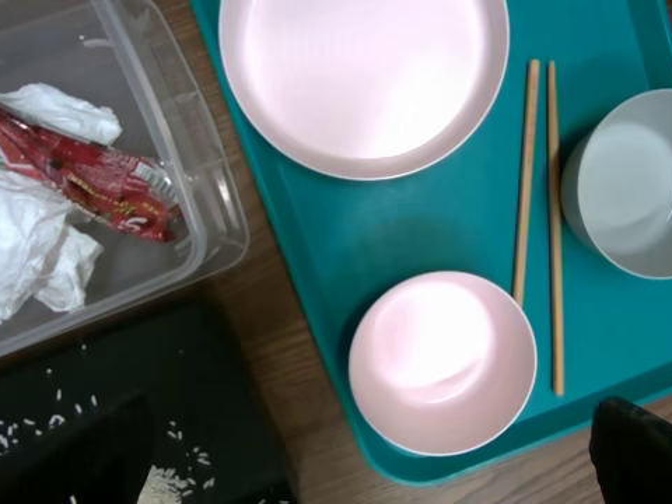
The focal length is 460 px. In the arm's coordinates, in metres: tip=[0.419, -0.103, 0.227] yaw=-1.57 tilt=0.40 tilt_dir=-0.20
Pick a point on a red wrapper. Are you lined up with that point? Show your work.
Red wrapper: pixel (115, 182)
Where the gripper would land: (348, 279)
Gap right in the picture ≈ -0.144 m
Gap up in the picture ≈ 0.064 m
Picture right, in the arm's axes = (cos(yaw), sin(yaw)) = (cos(-1.57), sin(-1.57)) = (0.001, -1.000)
Picture up, in the arm's axes = (-sin(yaw), cos(yaw)) = (1.000, 0.001)
Move = gap right * picture right + gap up * picture up = -0.144 * (0.001, -1.000) + 0.064 * (1.000, 0.001) = (0.064, 0.144) m
New position = tip + move = (0.419, -0.103) + (0.064, 0.144) = (0.483, 0.041) m
Length of the move = sqrt(0.064^2 + 0.144^2) = 0.158 m
Lined up (within 0.02 m)? 0.158 >= 0.02, so no
